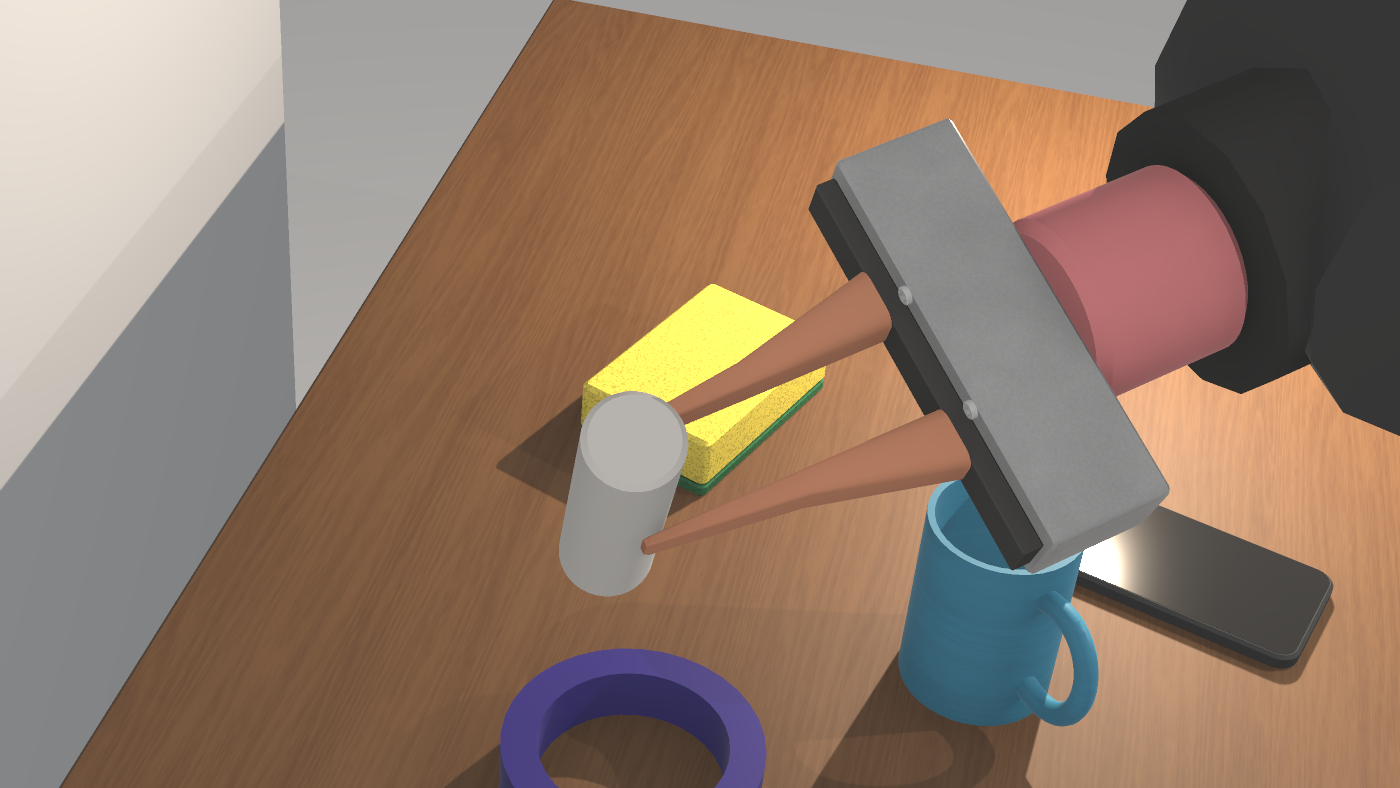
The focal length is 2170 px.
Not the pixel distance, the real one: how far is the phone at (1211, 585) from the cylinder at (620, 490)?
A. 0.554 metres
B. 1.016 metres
A

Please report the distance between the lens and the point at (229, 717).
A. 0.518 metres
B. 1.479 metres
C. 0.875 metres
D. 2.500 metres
C

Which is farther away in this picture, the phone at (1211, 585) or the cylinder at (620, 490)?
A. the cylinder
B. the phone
B

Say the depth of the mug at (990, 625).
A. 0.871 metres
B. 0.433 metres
A

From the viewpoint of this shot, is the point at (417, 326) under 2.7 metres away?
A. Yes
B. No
A

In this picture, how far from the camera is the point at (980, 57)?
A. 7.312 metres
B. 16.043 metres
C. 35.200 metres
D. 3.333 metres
D

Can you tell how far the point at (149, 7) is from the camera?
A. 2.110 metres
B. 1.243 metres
B

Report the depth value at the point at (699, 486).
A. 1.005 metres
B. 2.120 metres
A

